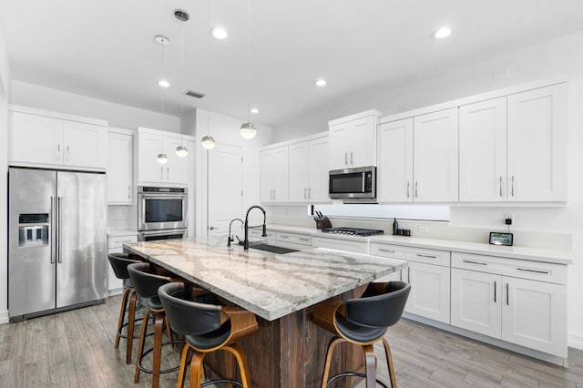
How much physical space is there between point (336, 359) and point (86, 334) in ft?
8.61

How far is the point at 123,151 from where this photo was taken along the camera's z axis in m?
4.37

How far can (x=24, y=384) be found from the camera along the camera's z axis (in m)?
2.13

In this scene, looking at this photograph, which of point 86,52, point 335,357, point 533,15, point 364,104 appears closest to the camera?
point 335,357

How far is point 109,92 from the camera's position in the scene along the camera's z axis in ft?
13.5

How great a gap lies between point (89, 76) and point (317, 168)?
333cm

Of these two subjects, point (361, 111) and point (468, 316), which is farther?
point (361, 111)

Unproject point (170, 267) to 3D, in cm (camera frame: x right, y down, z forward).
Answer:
(-83, 51, 199)

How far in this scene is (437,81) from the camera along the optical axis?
11.7 feet

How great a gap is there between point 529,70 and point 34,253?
582 centimetres

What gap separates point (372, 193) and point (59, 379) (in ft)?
11.6

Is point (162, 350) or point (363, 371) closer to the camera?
point (363, 371)

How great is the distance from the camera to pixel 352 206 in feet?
15.1

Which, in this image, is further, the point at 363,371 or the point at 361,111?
the point at 361,111

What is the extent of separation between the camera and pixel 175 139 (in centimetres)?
468

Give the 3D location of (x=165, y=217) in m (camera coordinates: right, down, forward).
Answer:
(-1.99, 0.37, 4.54)

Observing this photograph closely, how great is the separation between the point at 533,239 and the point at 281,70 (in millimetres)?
3251

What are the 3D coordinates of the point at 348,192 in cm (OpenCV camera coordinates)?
(80, -2, 403)

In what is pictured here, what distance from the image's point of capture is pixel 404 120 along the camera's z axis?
357 centimetres

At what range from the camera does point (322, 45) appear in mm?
2914

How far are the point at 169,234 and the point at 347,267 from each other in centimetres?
351

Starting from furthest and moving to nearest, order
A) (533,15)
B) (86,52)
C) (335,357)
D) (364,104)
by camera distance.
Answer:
(364,104) > (86,52) > (533,15) > (335,357)

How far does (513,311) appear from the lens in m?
2.53
